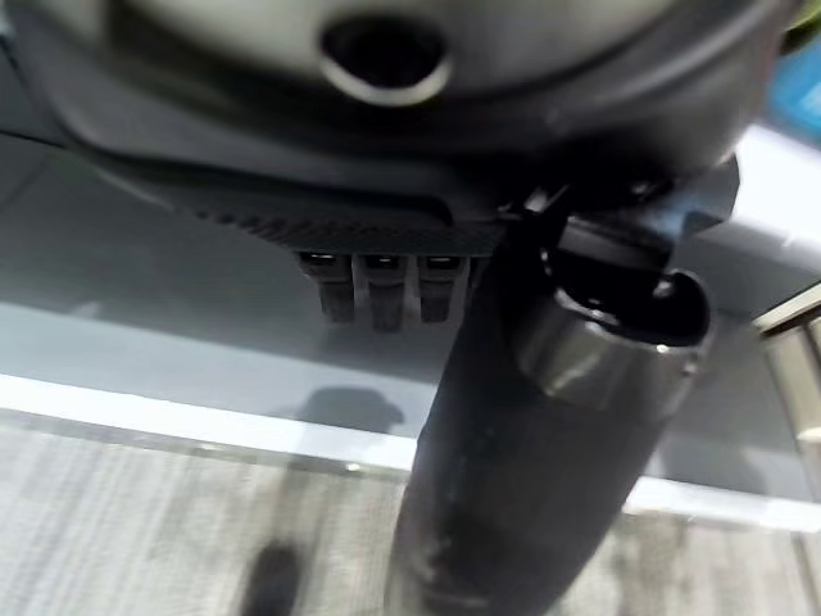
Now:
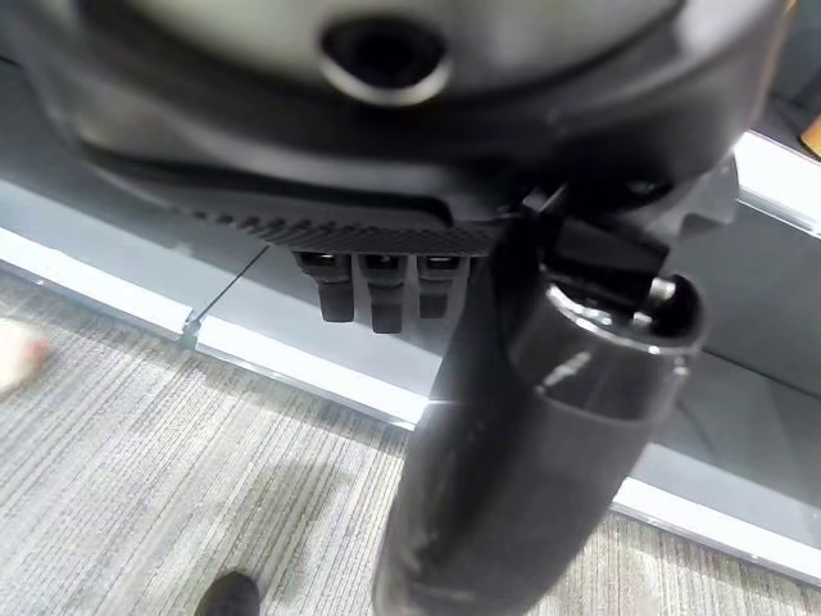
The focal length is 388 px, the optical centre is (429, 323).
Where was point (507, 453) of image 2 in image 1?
on the gripper
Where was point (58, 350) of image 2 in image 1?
out of view
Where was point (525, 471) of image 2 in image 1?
on the gripper
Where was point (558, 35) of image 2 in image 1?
on the gripper
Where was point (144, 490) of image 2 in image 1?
out of view
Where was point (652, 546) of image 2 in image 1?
hidden
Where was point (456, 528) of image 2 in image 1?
on the gripper
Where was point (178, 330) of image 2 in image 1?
out of view
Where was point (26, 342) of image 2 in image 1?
out of view
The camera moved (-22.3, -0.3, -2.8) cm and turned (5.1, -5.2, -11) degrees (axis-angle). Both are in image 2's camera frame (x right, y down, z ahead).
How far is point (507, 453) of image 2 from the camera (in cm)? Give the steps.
Match in image 1: it moves with the camera, so can't triangulate
Depth by eye ≈ 6.2 cm
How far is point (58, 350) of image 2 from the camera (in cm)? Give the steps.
Match in image 1: out of view, so can't triangulate
Depth by eye ≈ 55.5 cm
